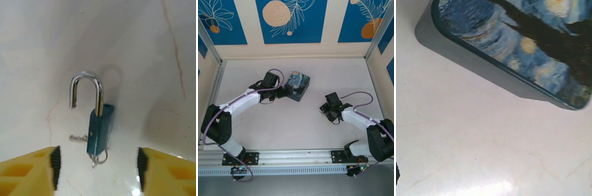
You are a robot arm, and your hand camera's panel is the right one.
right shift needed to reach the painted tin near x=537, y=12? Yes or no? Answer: yes
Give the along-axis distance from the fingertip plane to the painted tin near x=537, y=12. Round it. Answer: 8 cm
